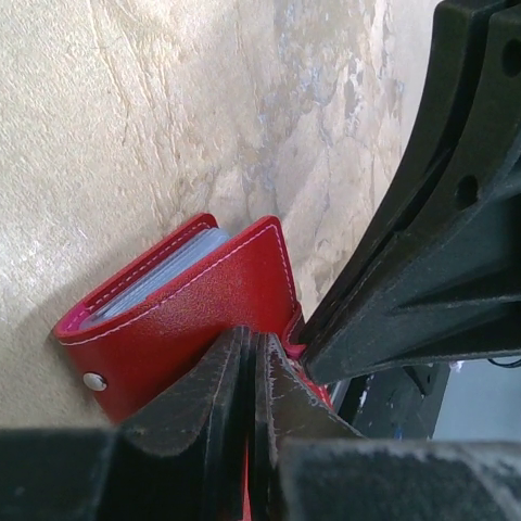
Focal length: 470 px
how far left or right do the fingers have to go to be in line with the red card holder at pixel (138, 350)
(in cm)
Left: 3.0 cm.
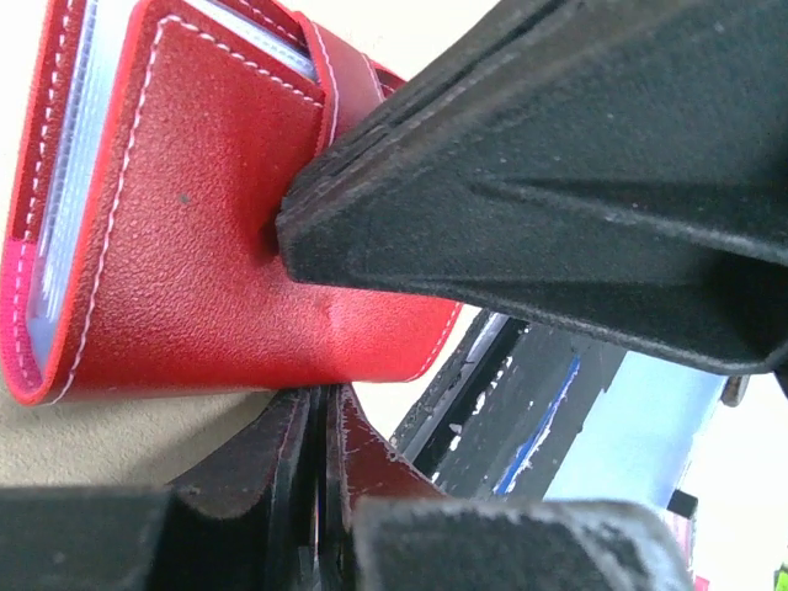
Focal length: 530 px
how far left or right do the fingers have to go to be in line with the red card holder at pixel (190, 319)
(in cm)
Left: 2.0 cm.
